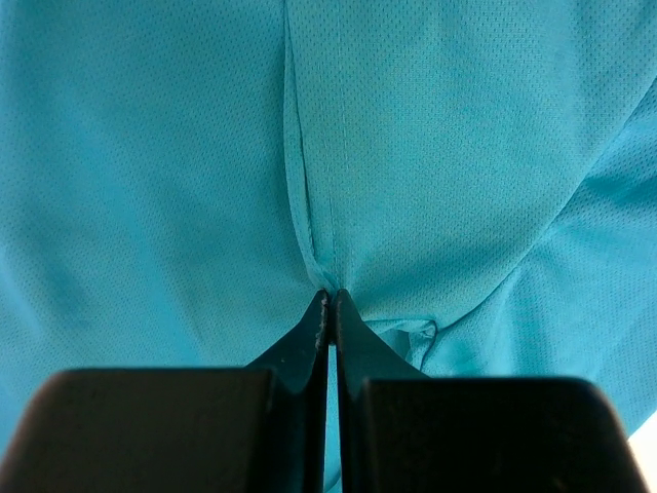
1. how far behind the spot at pixel (286,349), depth-wise, is the spot at pixel (543,204) in mm? Return JSON.
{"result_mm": 59}
2. How far is it from the spot at pixel (286,349) over to the spot at pixel (123,207) in mm? Return JSON.
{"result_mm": 102}
3. Checking: how far is the spot at pixel (412,120) from the spot at pixel (508,228) in mm? Return JSON.
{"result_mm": 55}
4. What distance separates the spot at pixel (508,228) from the camera in mm? Return JSON.
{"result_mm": 152}
5. Are the camera and the spot at pixel (529,23) separated by more than 84 millimetres? Return JSON.
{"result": true}
6. What depth would a depth sensor at the camera report for the spot at pixel (123,207) in mm? Return JSON.
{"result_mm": 153}
7. distance from the spot at pixel (529,23) to the spot at pixel (573,88) in mm? Return JSON.
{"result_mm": 27}
8. What depth would a depth sensor at the camera report for the spot at pixel (412,120) in mm? Return JSON.
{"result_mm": 138}
